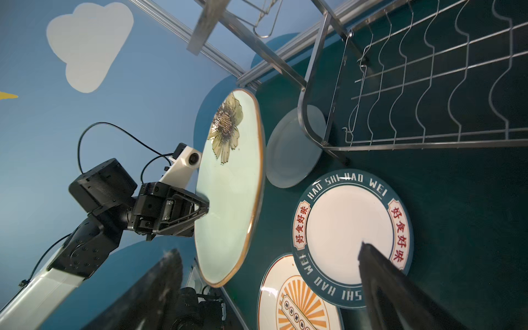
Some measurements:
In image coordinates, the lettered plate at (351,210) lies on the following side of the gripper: right.
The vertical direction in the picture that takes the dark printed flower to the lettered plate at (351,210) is down.
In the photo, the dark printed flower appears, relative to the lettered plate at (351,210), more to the left.
